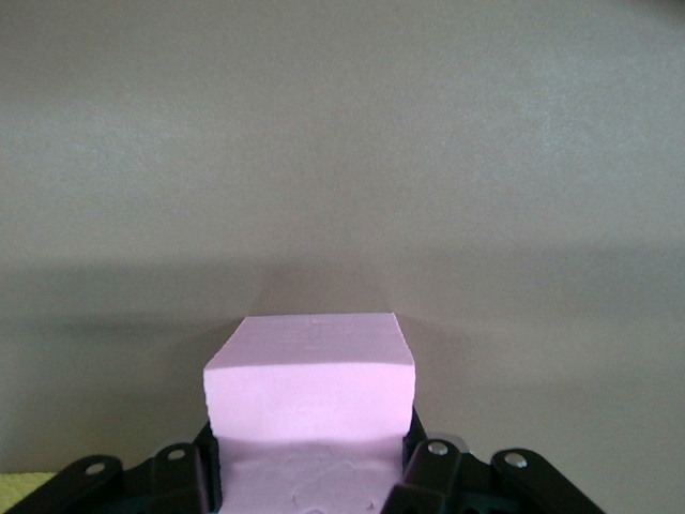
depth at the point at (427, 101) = 16.5 cm
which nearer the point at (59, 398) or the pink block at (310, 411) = the pink block at (310, 411)
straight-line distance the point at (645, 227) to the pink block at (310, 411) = 15.6 cm
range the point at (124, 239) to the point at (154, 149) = 4.0 cm
